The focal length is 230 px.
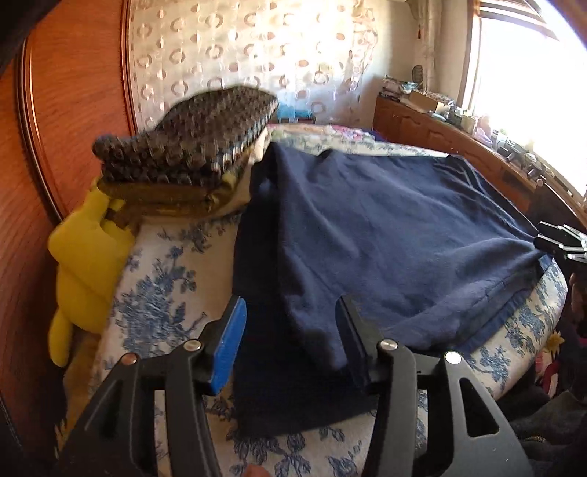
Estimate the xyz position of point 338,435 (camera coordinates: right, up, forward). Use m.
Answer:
(0.027, -0.110, 0.093)

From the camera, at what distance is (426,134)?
4.593 feet

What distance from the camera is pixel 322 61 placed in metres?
1.507

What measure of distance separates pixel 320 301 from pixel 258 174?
6.10 inches

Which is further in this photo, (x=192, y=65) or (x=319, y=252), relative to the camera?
(x=192, y=65)

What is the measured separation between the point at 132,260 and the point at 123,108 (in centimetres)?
108.0

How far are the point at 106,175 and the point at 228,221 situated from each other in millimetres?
155

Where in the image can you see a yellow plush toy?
(84,264)

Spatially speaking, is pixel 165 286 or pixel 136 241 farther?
pixel 136 241

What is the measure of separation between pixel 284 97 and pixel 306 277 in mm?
2066

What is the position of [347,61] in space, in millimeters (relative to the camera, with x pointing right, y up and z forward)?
(510, 1663, 1513)

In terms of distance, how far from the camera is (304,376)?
11.4 cm

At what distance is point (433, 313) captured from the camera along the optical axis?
12.5 cm

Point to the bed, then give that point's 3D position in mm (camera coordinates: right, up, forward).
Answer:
(165, 294), at (-99, -39, 153)

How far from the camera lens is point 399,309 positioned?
0.466 ft

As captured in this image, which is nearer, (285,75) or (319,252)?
(319,252)

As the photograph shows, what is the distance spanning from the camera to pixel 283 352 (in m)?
0.124

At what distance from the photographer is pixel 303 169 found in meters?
0.237

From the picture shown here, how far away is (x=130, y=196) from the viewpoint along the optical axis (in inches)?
7.52
